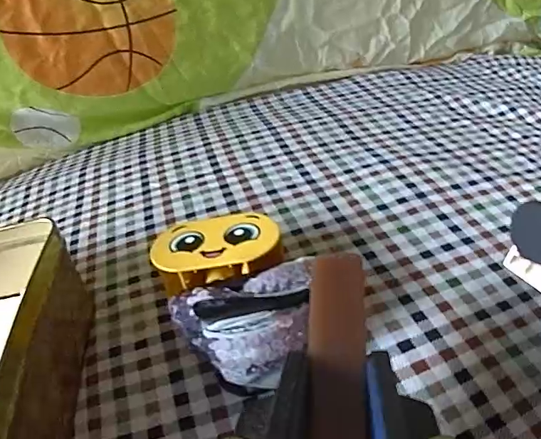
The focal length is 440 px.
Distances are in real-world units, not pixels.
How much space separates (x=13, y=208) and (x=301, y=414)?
13.27 inches

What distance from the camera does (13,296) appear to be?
0.739ft

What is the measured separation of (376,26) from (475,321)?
1.175ft

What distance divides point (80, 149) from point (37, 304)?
10.99 inches

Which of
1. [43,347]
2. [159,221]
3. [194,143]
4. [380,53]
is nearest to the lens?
[43,347]

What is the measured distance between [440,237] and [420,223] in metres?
0.017

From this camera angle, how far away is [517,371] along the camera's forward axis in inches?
5.80

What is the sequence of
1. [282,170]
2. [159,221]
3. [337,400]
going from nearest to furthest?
1. [337,400]
2. [159,221]
3. [282,170]

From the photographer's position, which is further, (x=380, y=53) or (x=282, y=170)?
(x=380, y=53)

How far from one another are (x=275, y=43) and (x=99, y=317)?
30.3 cm

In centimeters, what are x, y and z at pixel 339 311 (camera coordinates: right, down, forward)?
(2.0, 2.6, 12.2)

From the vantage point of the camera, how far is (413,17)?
432 millimetres

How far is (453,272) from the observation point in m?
0.202

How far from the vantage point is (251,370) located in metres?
0.154

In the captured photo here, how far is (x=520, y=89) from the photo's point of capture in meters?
0.399

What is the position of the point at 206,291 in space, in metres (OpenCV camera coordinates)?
(-0.026, 0.028, 0.172)

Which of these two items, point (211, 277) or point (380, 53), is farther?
point (380, 53)

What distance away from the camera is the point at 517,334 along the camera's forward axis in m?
0.163

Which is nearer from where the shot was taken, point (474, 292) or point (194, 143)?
point (474, 292)

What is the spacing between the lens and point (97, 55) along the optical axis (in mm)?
337

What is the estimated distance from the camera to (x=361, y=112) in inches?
14.84

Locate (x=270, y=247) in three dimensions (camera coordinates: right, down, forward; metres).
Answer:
(0.000, 0.012, 0.190)

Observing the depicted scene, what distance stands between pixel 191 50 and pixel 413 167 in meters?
0.223
